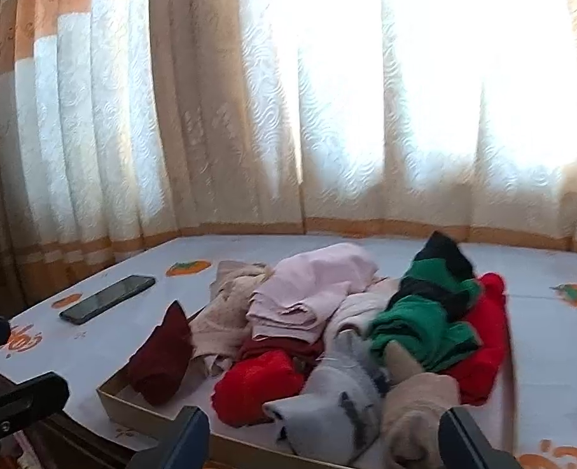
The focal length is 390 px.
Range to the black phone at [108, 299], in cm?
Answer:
Estimated at 53.8 cm.
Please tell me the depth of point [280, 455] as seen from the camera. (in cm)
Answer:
Maybe 18.8 cm.
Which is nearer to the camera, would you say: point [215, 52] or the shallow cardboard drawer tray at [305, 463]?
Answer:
Pretty sure it's the shallow cardboard drawer tray at [305, 463].
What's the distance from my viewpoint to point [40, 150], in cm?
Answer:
The camera is 102.3 cm from point [40, 150].
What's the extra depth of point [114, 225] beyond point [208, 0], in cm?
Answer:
I'd say 24.5 cm.
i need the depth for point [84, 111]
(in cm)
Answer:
Somewhere near 87.4 cm.
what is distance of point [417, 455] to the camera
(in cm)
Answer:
I'd estimate 16.2 cm.
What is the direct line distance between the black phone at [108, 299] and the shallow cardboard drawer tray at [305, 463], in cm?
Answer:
About 45.4 cm, straight-line.
